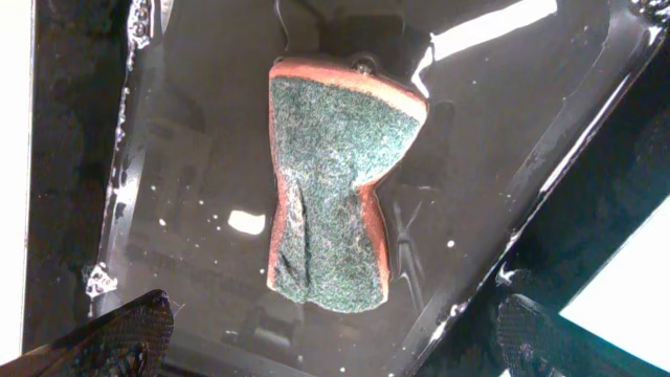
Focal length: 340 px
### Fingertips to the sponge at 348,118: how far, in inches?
2.3 inches

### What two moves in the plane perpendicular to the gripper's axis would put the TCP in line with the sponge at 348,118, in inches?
right by 0.2 inches, up by 1.7 inches

